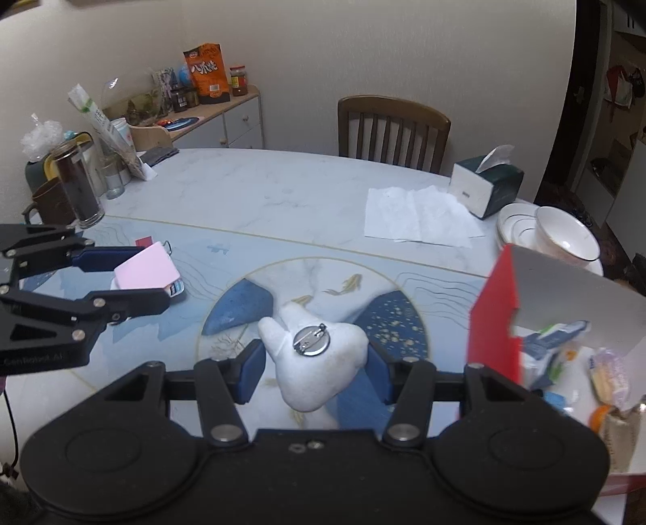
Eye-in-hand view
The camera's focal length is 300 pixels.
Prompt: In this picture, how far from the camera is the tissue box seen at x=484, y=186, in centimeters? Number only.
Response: 42.6

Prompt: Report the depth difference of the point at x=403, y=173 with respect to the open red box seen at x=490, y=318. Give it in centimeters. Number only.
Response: 32.5

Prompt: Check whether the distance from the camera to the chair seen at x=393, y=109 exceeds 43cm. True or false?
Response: true

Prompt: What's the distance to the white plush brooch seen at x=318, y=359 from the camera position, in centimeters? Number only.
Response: 13.0

